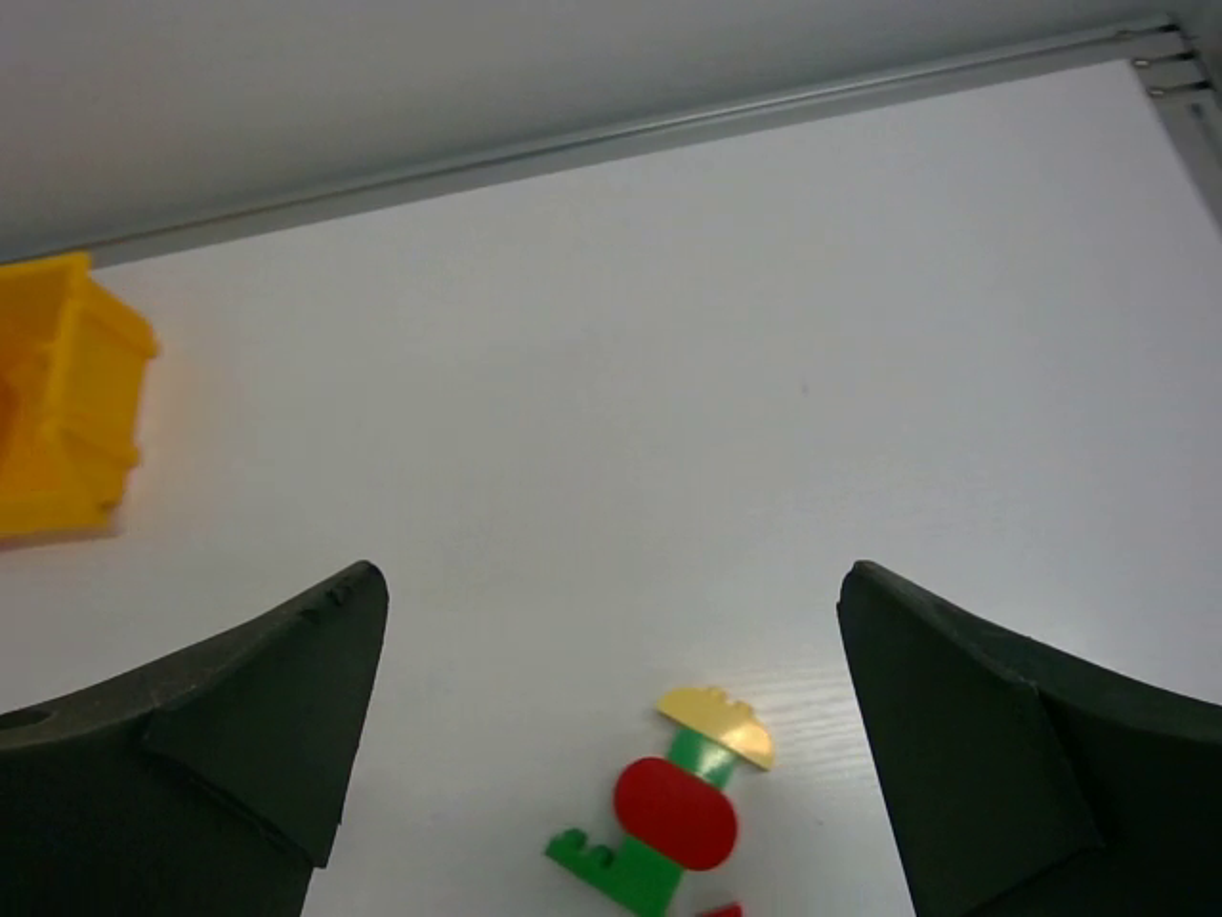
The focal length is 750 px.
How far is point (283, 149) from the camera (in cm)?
59.6
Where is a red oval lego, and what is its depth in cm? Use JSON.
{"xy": [669, 807], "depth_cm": 35.9}
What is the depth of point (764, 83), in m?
0.584
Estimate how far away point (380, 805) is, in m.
0.407
